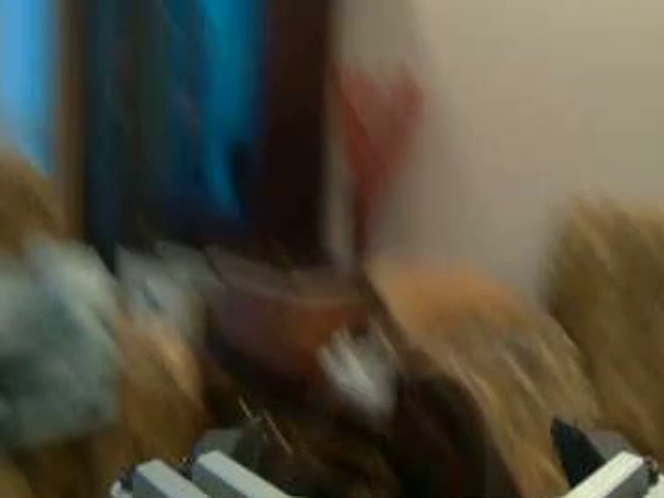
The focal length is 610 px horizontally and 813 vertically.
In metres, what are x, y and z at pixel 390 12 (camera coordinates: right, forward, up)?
(0.247, 2.476, 0.737)

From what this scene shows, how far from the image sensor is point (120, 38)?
308.8 cm

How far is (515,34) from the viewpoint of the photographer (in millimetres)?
2134

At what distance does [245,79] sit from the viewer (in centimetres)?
252.2

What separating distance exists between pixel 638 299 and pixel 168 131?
2.087 meters

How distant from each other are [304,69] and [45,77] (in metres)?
1.625

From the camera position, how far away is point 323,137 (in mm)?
2693

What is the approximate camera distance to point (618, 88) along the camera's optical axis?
1.913 metres

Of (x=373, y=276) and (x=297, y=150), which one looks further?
(x=297, y=150)

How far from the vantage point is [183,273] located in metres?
2.314

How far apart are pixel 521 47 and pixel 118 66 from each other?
6.586 ft

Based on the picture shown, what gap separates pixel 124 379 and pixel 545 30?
1.628m

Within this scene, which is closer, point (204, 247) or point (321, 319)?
point (321, 319)

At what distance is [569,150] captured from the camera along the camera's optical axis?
2.022m

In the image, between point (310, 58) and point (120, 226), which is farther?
point (120, 226)

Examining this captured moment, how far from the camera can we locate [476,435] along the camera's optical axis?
129.5cm

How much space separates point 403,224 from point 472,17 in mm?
665

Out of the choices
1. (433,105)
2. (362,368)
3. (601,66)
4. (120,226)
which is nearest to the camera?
(362,368)

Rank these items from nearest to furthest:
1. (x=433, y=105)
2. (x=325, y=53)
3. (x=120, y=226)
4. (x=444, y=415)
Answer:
(x=444, y=415), (x=433, y=105), (x=325, y=53), (x=120, y=226)

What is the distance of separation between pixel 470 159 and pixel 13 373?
1.617 meters

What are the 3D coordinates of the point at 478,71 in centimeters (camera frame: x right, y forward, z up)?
(55.4, 223.5, 50.3)

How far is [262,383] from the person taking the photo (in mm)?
1861

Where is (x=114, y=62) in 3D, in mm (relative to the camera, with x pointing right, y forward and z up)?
(-1088, 3127, 710)
